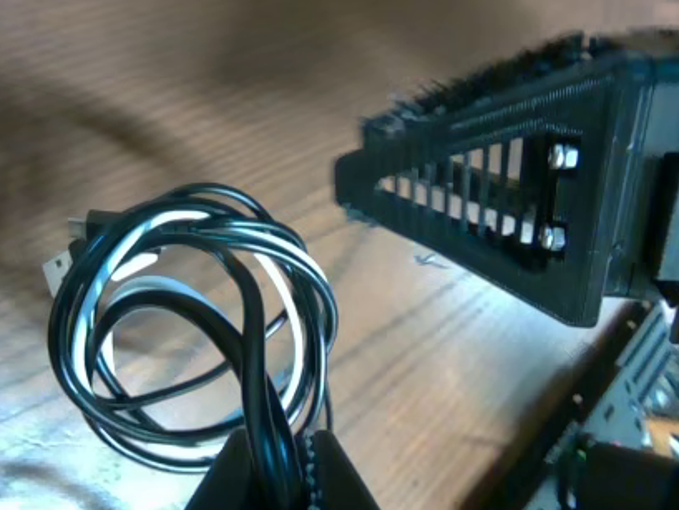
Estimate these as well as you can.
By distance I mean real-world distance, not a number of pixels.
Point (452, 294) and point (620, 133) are 23.1 centimetres apart.
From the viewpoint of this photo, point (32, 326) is 18.6 centimetres away.
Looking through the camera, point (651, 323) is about 47.7 centimetres away.
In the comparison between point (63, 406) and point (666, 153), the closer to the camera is point (666, 153).
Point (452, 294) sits 34.5 centimetres from the camera.
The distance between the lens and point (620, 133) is 12.0 centimetres.
